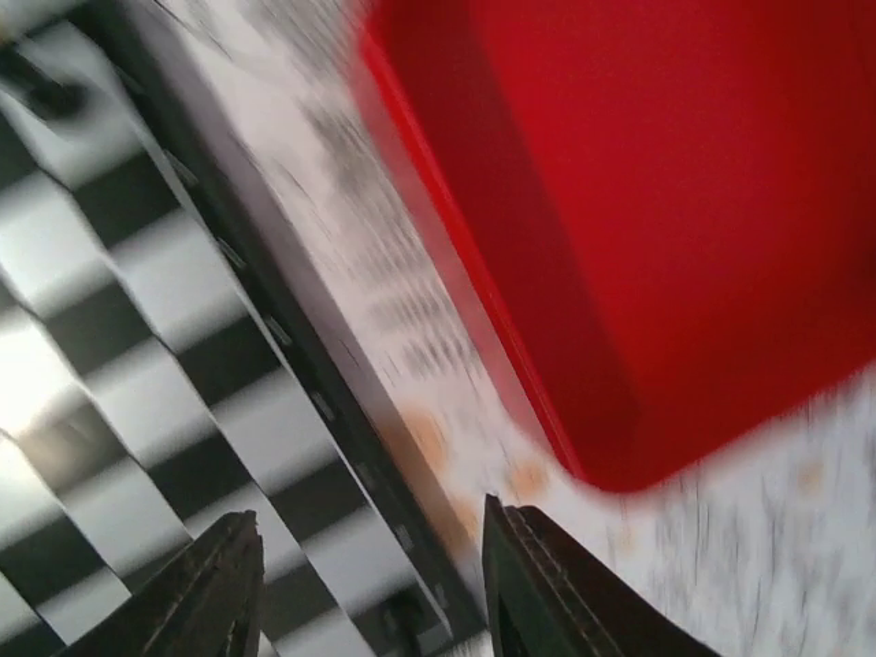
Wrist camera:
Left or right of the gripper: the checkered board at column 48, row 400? left
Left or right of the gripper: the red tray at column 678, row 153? right
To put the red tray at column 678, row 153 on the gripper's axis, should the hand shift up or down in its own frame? up
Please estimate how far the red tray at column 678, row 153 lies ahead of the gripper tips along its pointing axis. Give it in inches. 6.5 in
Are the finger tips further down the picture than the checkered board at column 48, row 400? yes
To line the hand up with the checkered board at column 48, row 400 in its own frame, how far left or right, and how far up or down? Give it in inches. 4.6 in to the left and 1.4 in down
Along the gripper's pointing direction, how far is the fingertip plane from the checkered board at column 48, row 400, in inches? 3.9 in
